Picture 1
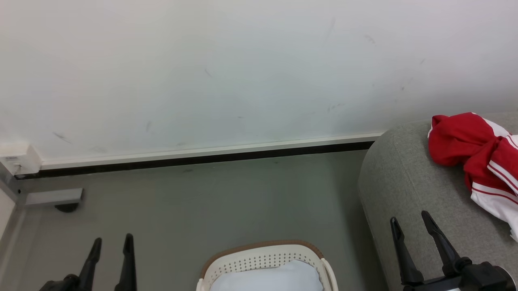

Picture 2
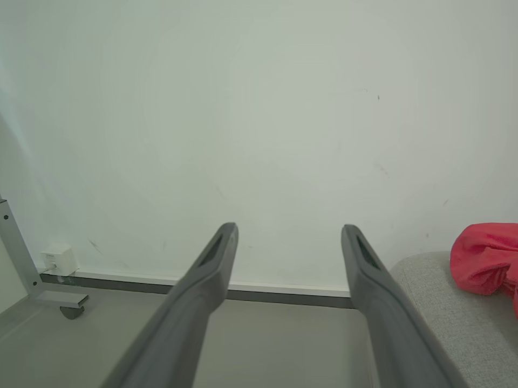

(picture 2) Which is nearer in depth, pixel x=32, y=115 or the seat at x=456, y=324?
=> the seat at x=456, y=324
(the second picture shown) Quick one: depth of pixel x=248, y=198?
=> 73.6 cm
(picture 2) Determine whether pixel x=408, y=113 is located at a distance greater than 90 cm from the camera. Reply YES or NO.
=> NO
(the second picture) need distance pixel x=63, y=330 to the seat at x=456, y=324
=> 101.2 cm
